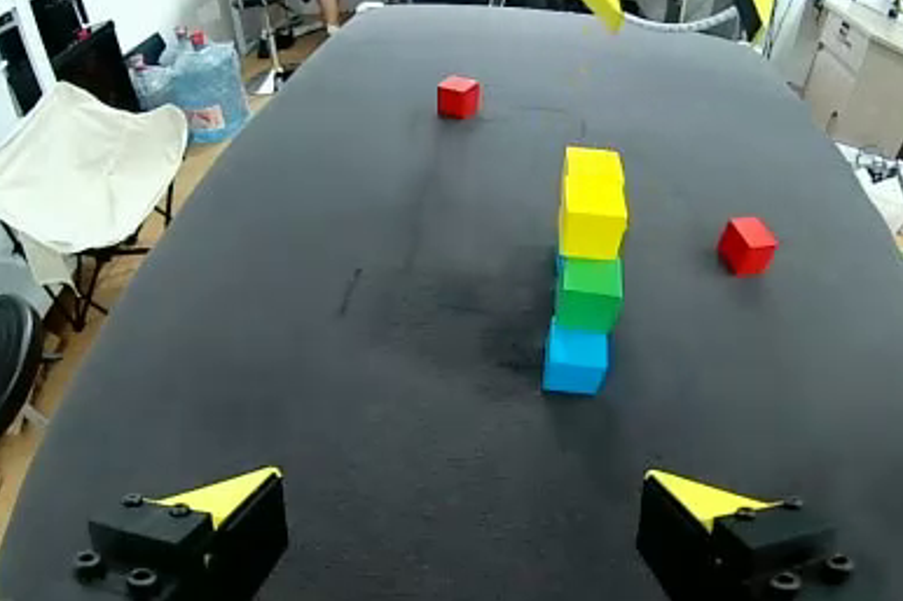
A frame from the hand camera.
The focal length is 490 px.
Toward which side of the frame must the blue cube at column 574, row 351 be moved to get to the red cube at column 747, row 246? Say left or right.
right

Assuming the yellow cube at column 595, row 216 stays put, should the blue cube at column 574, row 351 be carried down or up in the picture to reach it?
up

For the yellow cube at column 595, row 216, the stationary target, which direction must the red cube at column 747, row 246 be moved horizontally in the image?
left

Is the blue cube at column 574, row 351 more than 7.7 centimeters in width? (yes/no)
no

